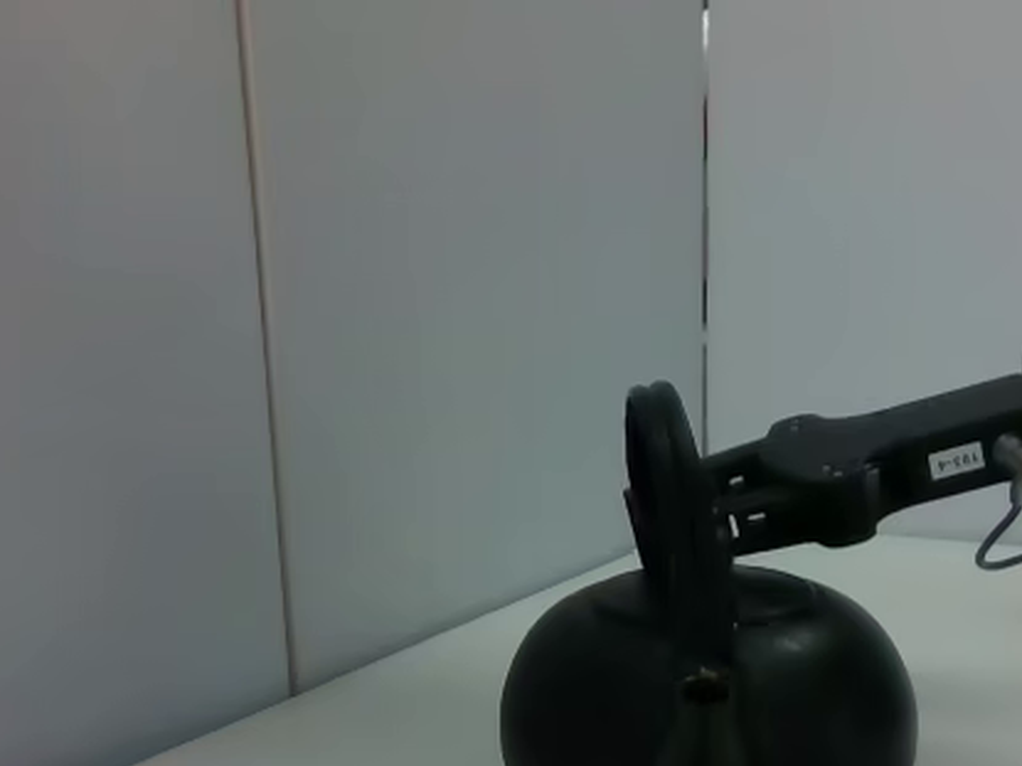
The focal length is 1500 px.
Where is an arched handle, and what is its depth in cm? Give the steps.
Pixel: (685, 555)
Opposite edges: (637, 387), (717, 664)
Size in pixels = sqrt((717 - 637)^2 + (664 - 387)^2) = 288 px
Physical size: about 8.7 cm
Distance = focal length * physical size / size in pixels = 1500 * 8.7 / 288 = 45.3 cm
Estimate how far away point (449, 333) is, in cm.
74.0
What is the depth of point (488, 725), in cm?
63.0
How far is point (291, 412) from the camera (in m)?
0.661
